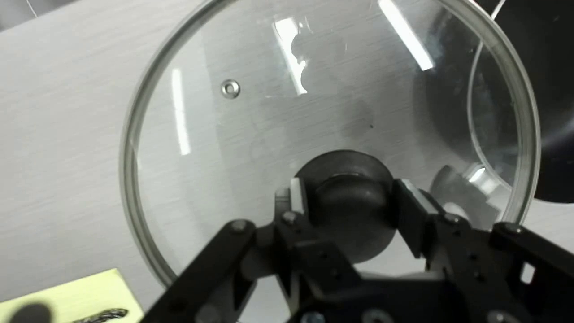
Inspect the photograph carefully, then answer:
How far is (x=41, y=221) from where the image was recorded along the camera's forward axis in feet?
1.379

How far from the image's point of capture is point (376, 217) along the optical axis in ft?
0.499

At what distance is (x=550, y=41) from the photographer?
0.363 meters

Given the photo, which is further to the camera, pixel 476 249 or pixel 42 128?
pixel 42 128

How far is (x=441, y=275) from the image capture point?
103 millimetres

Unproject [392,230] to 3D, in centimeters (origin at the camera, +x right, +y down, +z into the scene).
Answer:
(4.9, 3.2, 15.7)

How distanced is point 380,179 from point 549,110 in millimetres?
355

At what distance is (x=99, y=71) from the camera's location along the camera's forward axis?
35.5 cm

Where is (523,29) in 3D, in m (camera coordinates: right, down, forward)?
(0.255, -0.145, 0.357)

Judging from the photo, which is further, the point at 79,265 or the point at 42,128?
the point at 79,265

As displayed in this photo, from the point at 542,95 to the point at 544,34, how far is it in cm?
6.8

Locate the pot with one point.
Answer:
(558, 165)

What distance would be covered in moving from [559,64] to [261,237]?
426mm

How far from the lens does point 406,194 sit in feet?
0.501

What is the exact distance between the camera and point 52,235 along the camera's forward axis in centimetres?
42.9

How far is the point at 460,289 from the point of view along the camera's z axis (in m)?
0.083

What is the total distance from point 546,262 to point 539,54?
0.366m

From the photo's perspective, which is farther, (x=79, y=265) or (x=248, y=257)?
(x=79, y=265)
